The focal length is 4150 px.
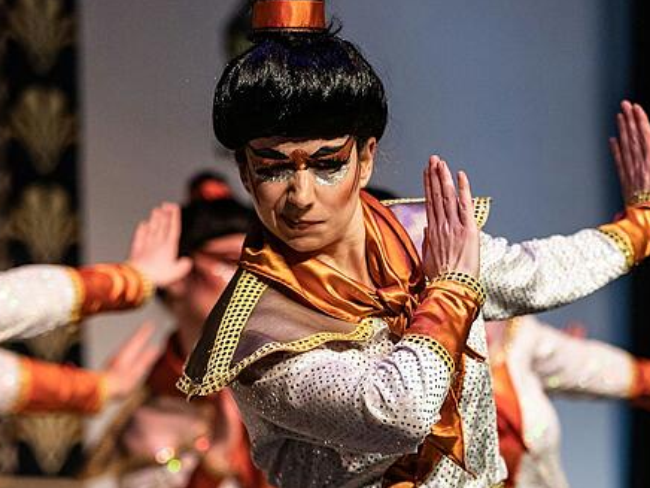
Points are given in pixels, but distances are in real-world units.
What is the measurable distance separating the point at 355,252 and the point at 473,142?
5321 millimetres

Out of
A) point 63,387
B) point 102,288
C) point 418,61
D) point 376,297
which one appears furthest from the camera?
point 418,61

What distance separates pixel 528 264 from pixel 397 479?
48cm

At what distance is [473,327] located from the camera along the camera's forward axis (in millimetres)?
6334

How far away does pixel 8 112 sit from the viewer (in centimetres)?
1232

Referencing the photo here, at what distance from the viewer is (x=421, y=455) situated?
20.6 feet

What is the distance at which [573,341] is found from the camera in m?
10.1

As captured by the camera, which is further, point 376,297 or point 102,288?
point 102,288

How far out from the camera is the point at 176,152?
12.7 metres

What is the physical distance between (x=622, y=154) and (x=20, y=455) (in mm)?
5519

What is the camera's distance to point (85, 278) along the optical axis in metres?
7.94

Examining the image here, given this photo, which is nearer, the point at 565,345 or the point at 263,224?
the point at 263,224

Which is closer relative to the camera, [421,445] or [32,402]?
[421,445]

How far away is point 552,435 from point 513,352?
0.68ft

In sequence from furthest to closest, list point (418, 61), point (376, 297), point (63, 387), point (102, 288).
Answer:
point (418, 61) → point (63, 387) → point (102, 288) → point (376, 297)

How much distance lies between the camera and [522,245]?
6.67 m

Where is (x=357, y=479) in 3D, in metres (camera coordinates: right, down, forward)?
(0.05, 0.35, 6.24)

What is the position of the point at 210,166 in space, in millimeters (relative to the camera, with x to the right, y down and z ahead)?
(-349, -237, 12700)

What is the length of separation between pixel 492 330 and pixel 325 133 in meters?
3.18

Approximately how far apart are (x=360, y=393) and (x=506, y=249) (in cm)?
79

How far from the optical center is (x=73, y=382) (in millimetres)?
9659

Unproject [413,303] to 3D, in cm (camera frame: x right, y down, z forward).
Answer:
(13, 9, 624)

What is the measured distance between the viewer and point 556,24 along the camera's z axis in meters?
12.5
